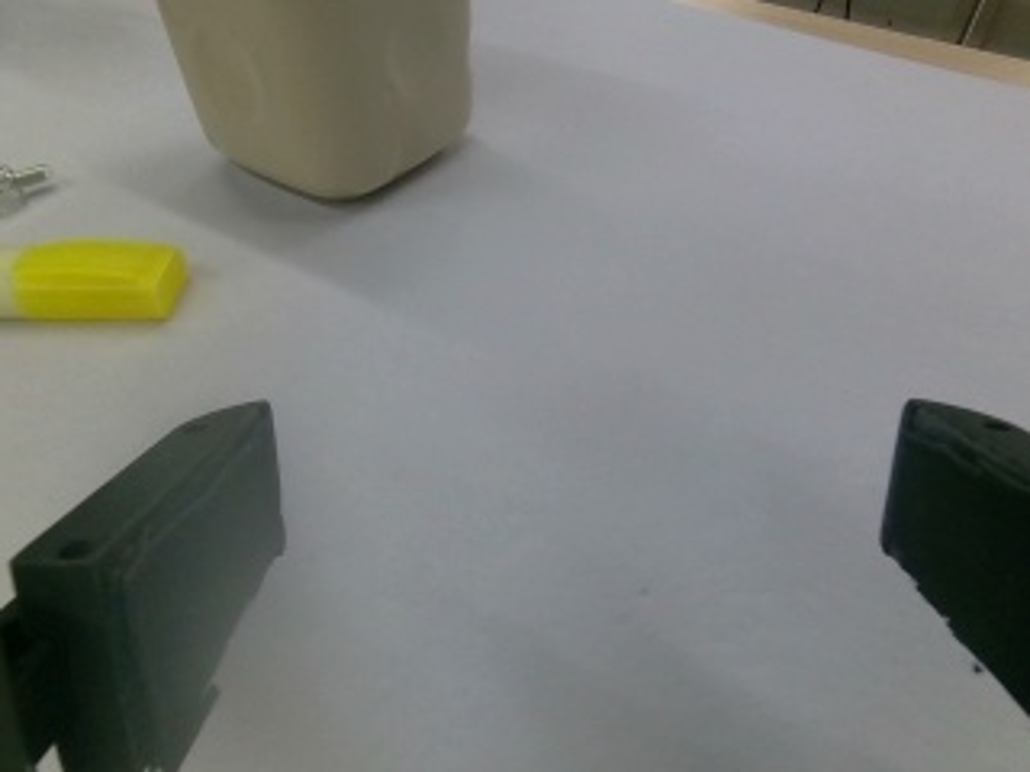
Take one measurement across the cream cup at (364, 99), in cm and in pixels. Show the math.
Actual span ≈ 9.5 cm
Edge pixels: (191, 99), (471, 99)
Span in the image = 471 - 191 = 280 px
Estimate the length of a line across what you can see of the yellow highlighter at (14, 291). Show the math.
Actual span ≈ 2.0 cm
Edge pixels: (14, 249), (14, 316)
Span in the image = 316 - 249 = 67 px
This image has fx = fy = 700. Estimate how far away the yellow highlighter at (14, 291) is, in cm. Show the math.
Distance = focal length · actual span / span in the image = 700 · 2.0 / 67 = 20.9 cm
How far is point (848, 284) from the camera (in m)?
0.21
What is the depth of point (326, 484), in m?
0.16
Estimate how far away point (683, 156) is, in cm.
26.5
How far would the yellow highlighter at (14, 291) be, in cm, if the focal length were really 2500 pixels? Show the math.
Distance = focal length · actual span / span in the image = 2500 · 2.0 / 67 = 74.6 cm
